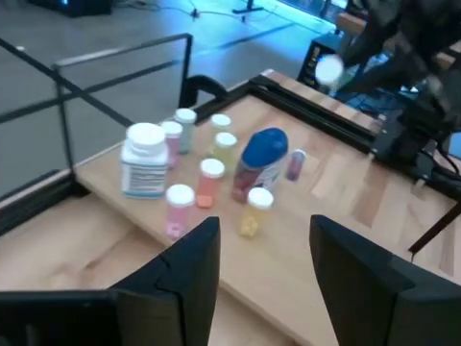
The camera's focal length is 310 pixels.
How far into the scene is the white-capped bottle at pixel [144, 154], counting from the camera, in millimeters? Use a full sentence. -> Looking through the camera, the white-capped bottle at pixel [144, 154] is about 324 mm away.
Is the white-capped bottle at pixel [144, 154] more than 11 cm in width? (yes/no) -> no
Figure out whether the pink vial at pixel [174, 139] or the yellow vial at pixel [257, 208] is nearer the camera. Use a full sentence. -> Of the yellow vial at pixel [257, 208] and the pink vial at pixel [174, 139], the camera is closer to the yellow vial.
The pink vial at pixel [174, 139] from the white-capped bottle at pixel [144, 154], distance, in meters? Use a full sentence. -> The real-world distance between the pink vial at pixel [174, 139] and the white-capped bottle at pixel [144, 154] is approximately 0.066 m.
